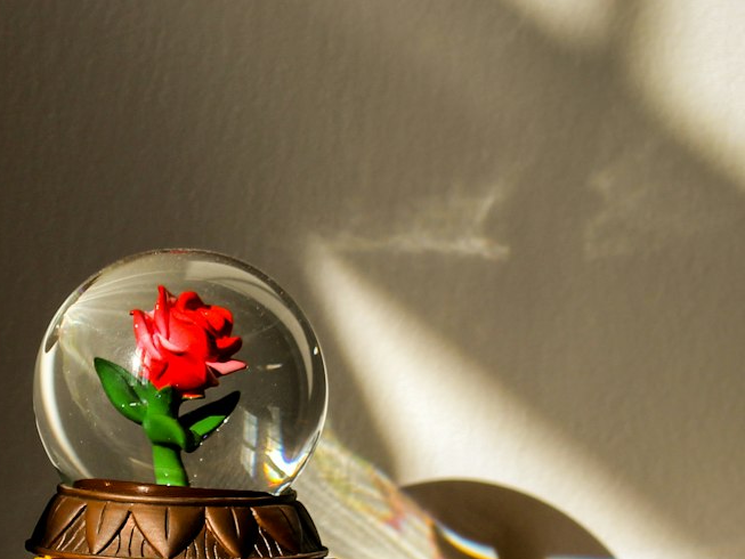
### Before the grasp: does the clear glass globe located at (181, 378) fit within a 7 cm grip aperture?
yes

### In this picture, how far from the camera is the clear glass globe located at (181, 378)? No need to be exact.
Around 36 cm.

